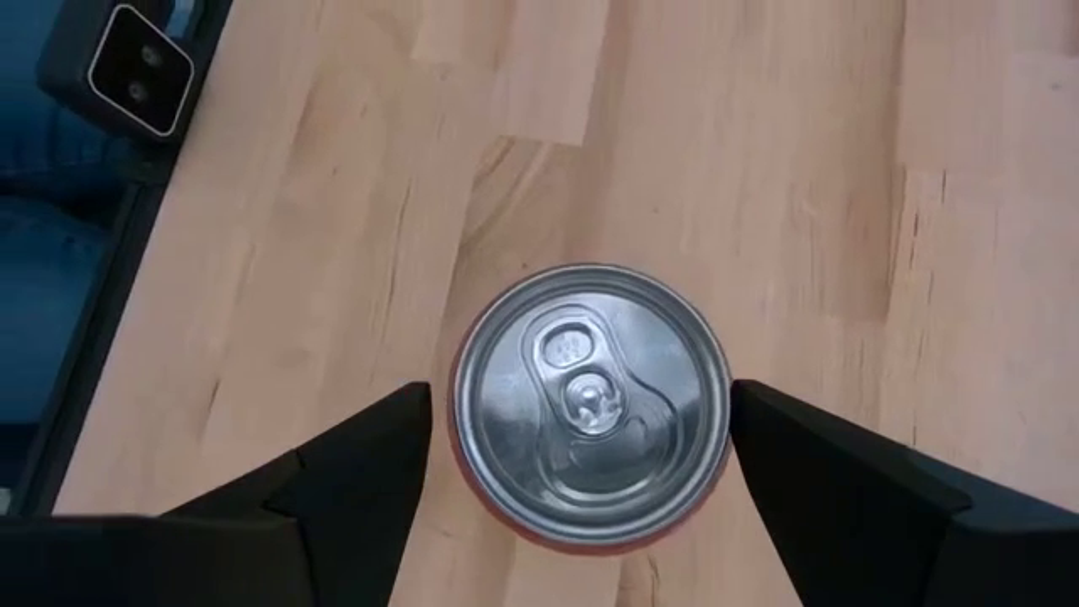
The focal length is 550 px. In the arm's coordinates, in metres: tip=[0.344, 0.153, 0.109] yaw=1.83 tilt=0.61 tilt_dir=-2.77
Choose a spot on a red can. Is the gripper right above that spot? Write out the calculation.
Red can: pixel (590, 405)
Going straight down, the gripper lands at: (588, 399)
Error right in the picture ≈ 0.000 m
Error up in the picture ≈ -0.001 m
Picture right, in the arm's axes = (cos(yaw), sin(yaw)) = (cos(1.83), sin(1.83)) = (-0.256, 0.967)
Picture up, in the arm's axes = (-sin(yaw), cos(yaw)) = (-0.967, -0.256)
Move = error right · picture right + error up · picture up = 0.000 · (-0.256, 0.967) + (-0.001) · (-0.967, -0.256) = (0.001, 0.000) m
Target = tip + move = (0.344, 0.153) + (0.001, 0.000) = (0.345, 0.153) m
Distance to move = √(0.001² + 0.000²) = 0.001 m
Lined up (within 0.02 m)? 0.001 < 0.02, so yes
